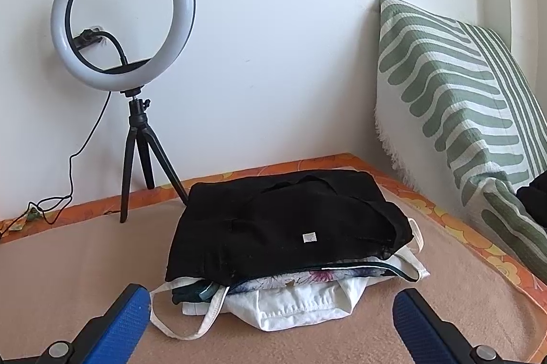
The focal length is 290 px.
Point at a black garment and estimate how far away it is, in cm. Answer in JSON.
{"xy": [263, 225], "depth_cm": 31.0}
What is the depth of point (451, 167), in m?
0.513
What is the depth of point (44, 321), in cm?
26.7
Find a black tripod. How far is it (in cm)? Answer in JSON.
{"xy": [142, 137], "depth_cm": 47.2}
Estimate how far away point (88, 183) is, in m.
0.538
